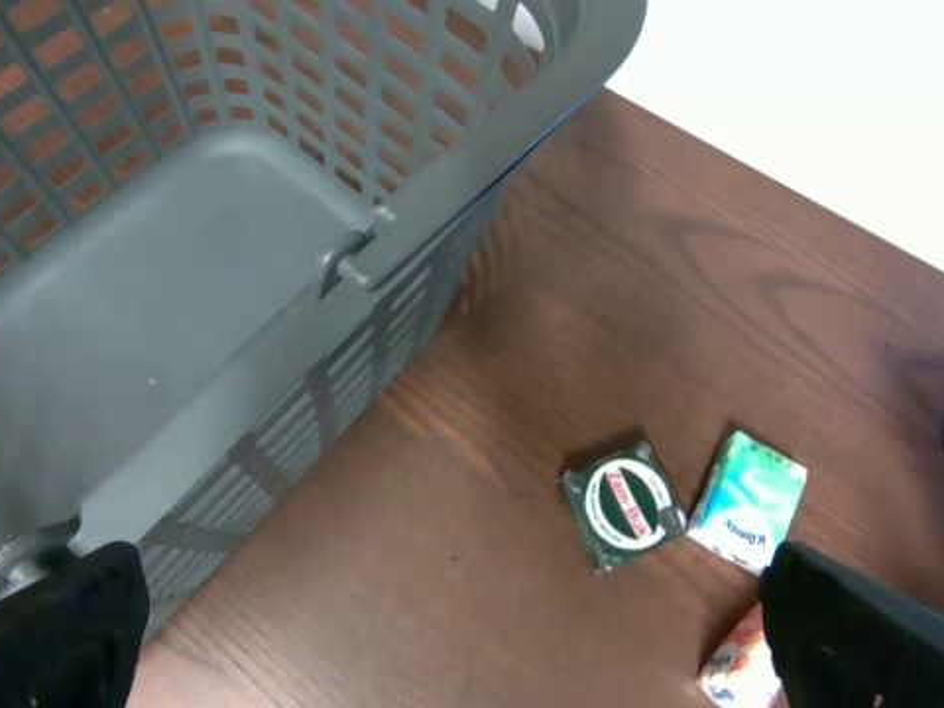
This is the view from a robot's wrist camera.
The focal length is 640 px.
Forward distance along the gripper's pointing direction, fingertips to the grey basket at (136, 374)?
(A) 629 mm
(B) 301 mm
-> B
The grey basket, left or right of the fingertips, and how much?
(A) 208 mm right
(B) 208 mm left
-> B
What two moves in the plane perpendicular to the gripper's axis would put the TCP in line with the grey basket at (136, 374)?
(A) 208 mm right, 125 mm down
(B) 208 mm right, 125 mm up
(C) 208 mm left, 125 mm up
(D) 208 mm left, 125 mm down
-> D
